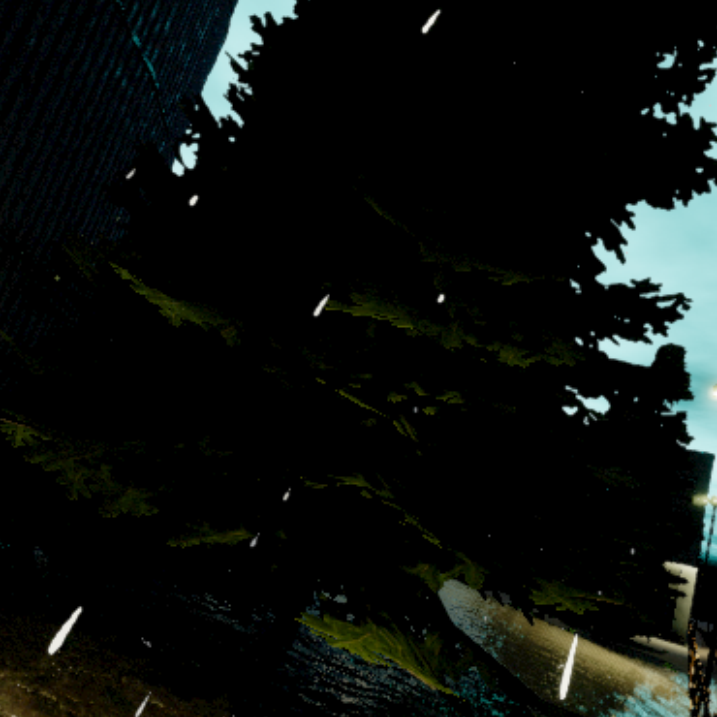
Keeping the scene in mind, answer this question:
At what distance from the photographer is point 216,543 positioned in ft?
17.1

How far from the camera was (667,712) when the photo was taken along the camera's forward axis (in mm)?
13205

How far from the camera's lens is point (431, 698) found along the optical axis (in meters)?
7.32

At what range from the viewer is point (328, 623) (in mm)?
4550

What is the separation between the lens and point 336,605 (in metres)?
4.86

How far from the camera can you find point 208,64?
11.8 meters

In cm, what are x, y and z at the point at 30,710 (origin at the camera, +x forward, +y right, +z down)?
(431, -215, 238)

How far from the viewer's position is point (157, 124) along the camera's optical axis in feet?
32.1

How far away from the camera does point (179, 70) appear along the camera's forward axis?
996 centimetres

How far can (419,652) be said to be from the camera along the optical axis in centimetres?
522

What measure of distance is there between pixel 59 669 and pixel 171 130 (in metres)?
8.09

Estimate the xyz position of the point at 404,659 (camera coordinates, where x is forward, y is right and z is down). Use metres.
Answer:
(4.54, 0.38, 2.31)

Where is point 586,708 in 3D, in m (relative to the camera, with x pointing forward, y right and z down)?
(9.63, 3.88, 5.93)

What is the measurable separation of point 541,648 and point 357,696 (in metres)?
9.92

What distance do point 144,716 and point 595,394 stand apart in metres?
5.35
